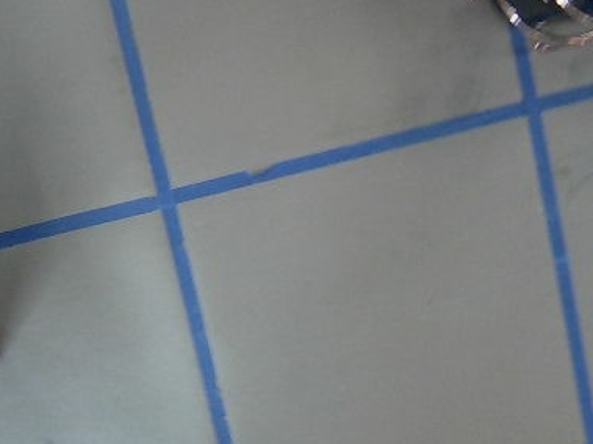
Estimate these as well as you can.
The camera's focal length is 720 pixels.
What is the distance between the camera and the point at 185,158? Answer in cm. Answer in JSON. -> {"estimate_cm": 45.6}
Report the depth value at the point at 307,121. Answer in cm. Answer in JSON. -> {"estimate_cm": 46.0}
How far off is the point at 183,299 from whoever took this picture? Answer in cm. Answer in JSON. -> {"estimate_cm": 46.7}
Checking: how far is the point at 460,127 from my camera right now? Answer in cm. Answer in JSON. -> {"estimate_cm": 47.0}
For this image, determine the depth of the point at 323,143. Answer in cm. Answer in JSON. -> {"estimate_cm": 46.3}
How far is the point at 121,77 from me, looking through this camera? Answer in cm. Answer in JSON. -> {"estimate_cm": 44.5}
